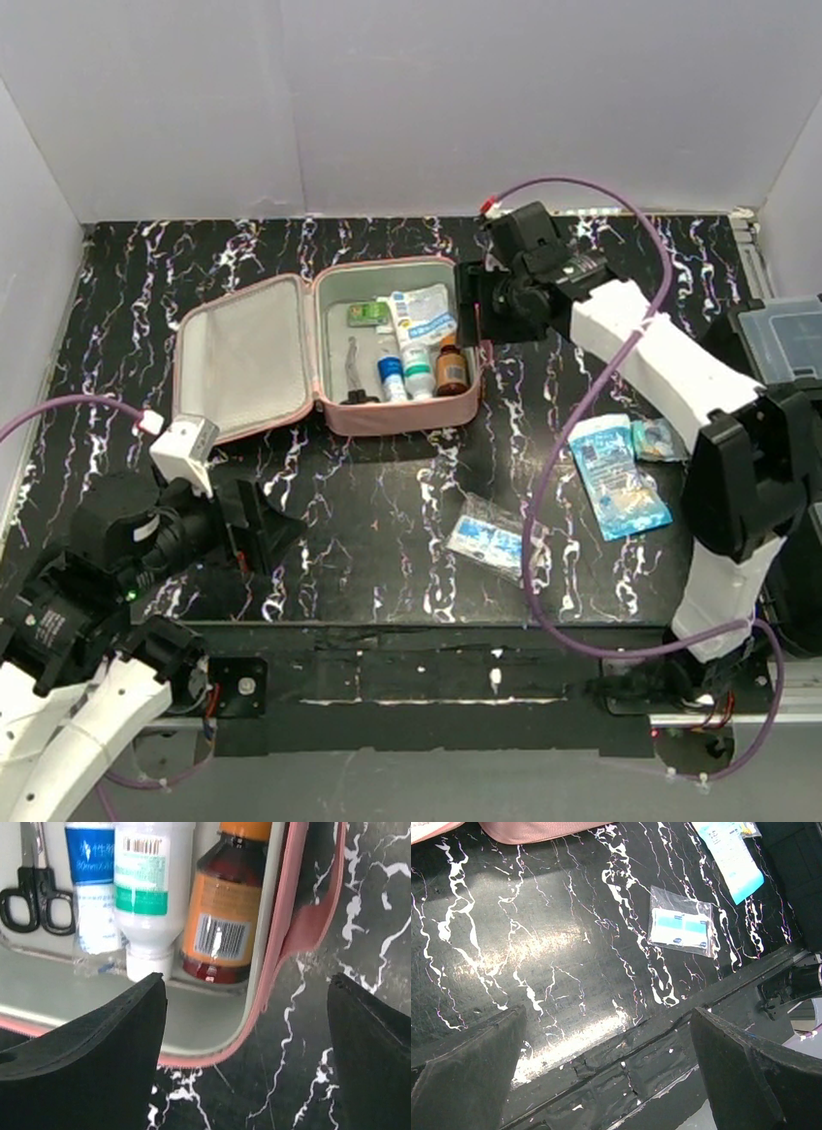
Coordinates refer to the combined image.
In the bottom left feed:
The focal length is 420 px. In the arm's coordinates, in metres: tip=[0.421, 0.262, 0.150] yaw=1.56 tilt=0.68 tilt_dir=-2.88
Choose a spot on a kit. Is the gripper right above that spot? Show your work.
Kit: pixel (309, 933)
Spot straight below the gripper: (253, 942)
Offset right in the picture ~ 0.023 m
Offset up in the picture ~ -0.005 m (measured in the arm's xy plane; from this camera angle, the point appears above the landing spot)
Picture right, in the arm's axes = (cos(yaw), sin(yaw)) = (cos(1.56), sin(1.56)) = (0.011, 1.000)
Picture up, in the arm's axes = (-sin(yaw), cos(yaw)) = (-1.000, 0.011)
Move = offset right * picture right + offset up * picture up = 0.023 * (0.011, 1.000) + (-0.005) * (-1.000, 0.011) = (0.005, 0.023) m
Target = tip + move = (0.421, 0.262) + (0.005, 0.023) = (0.426, 0.285) m
Distance to move = sqrt(0.005**2 + 0.023**2) = 0.024 m
Lined up (within 0.02 m)? 0.024 >= 0.02, so no
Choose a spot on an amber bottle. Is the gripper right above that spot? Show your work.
Amber bottle: pixel (227, 897)
Spot straight below the gripper: (253, 942)
Offset right in the picture ~ -0.020 m
Offset up in the picture ~ 0.016 m
Picture right, in the arm's axes = (cos(yaw), sin(yaw)) = (cos(1.56), sin(1.56)) = (0.011, 1.000)
Picture up, in the arm's axes = (-sin(yaw), cos(yaw)) = (-1.000, 0.011)
Move = offset right * picture right + offset up * picture up = -0.020 * (0.011, 1.000) + 0.016 * (-1.000, 0.011) = (-0.016, -0.020) m
Target = tip + move = (0.421, 0.262) + (-0.016, -0.020) = (0.405, 0.242) m
Distance to move = sqrt((-0.016)**2 + (-0.020)**2) = 0.026 m
Lined up (within 0.02 m)? 0.026 >= 0.02, so no
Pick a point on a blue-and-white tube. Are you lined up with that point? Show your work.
Blue-and-white tube: pixel (93, 874)
Spot straight below the gripper: (253, 942)
Offset right in the picture ~ -0.104 m
Offset up in the picture ~ 0.025 m
Picture right, in the arm's axes = (cos(yaw), sin(yaw)) = (cos(1.56), sin(1.56)) = (0.011, 1.000)
Picture up, in the arm's axes = (-sin(yaw), cos(yaw)) = (-1.000, 0.011)
Move = offset right * picture right + offset up * picture up = -0.104 * (0.011, 1.000) + 0.025 * (-1.000, 0.011) = (-0.026, -0.104) m
Target = tip + move = (0.421, 0.262) + (-0.026, -0.104) = (0.395, 0.158) m
Distance to move = sqrt((-0.026)**2 + (-0.104)**2) = 0.107 m
Lined up (within 0.02 m)? 0.107 >= 0.02, so no
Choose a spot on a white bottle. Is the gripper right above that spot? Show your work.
White bottle: pixel (152, 888)
Spot straight below the gripper: (253, 942)
Offset right in the picture ~ -0.063 m
Offset up in the picture ~ 0.019 m
Picture right, in the arm's axes = (cos(yaw), sin(yaw)) = (cos(1.56), sin(1.56)) = (0.011, 1.000)
Picture up, in the arm's axes = (-sin(yaw), cos(yaw)) = (-1.000, 0.011)
Move = offset right * picture right + offset up * picture up = -0.063 * (0.011, 1.000) + 0.019 * (-1.000, 0.011) = (-0.020, -0.063) m
Target = tip + move = (0.421, 0.262) + (-0.020, -0.063) = (0.401, 0.199) m
Distance to move = sqrt((-0.020)**2 + (-0.063)**2) = 0.066 m
Lined up (within 0.02 m)? 0.066 >= 0.02, so no
